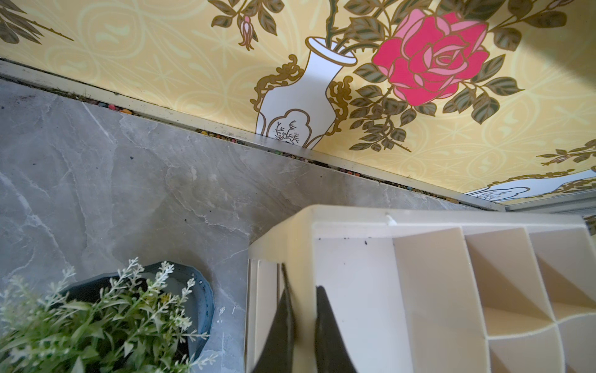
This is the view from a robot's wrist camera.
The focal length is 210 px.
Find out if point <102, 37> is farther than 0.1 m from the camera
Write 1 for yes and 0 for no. 1
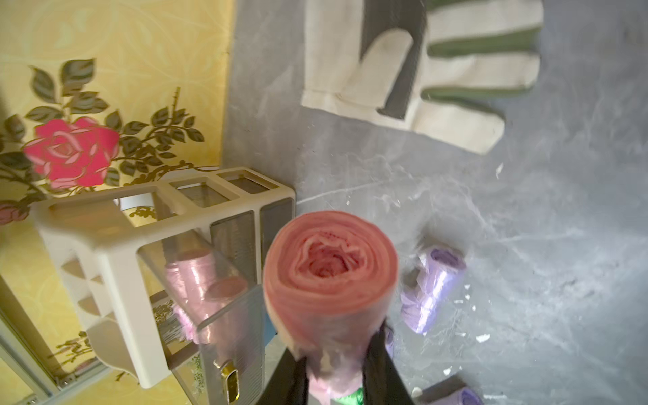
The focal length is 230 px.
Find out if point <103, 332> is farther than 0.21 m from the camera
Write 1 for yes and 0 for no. 1
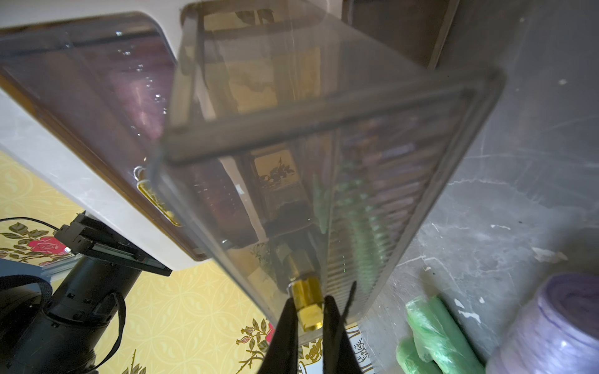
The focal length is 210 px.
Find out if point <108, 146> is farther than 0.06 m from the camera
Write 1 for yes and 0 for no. 1
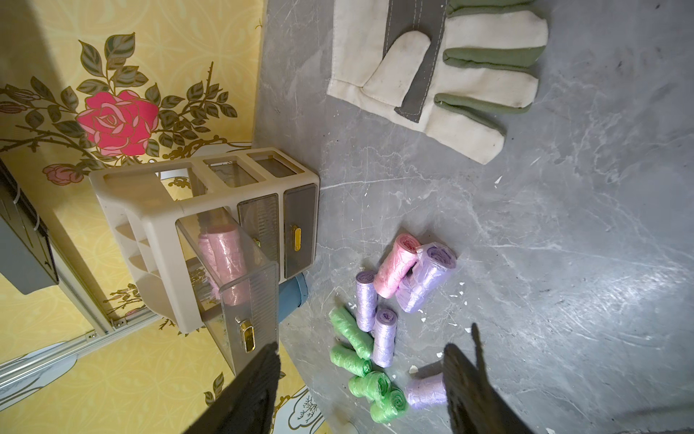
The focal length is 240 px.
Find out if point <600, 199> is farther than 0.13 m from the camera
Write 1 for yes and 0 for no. 1
